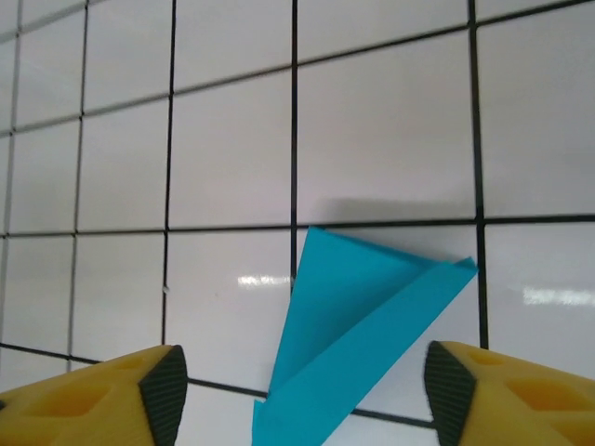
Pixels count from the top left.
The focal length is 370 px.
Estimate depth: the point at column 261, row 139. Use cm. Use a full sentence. The point at column 261, row 139 is at a depth of 23.2 cm.
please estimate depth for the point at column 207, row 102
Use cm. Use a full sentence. The point at column 207, row 102 appears at a camera distance of 25.2 cm.
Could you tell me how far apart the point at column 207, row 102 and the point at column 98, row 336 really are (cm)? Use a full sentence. Measured in 3D, the distance from the point at column 207, row 102 to the point at column 98, row 336 is 19.6 cm.
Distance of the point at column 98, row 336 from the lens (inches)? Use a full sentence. The estimated depth of the point at column 98, row 336 from the camera is 11.1 in.
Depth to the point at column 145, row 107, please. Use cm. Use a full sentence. In camera coordinates, the point at column 145, row 107 has a depth of 27.7 cm.
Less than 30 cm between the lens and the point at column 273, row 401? yes
